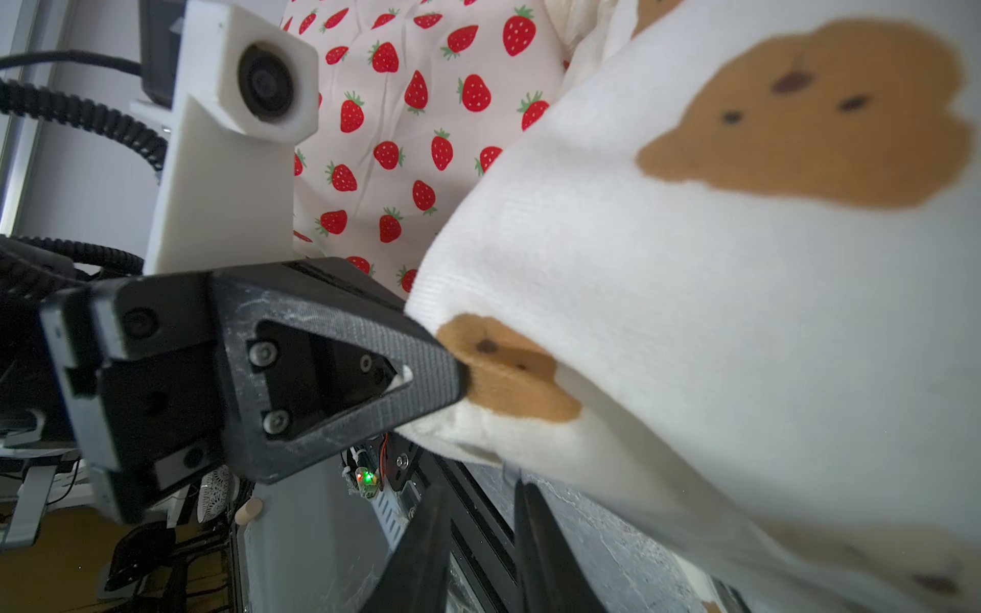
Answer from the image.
the strawberry pillowcase at pixel (441, 75) distance (gripper tips): 7.8 inches
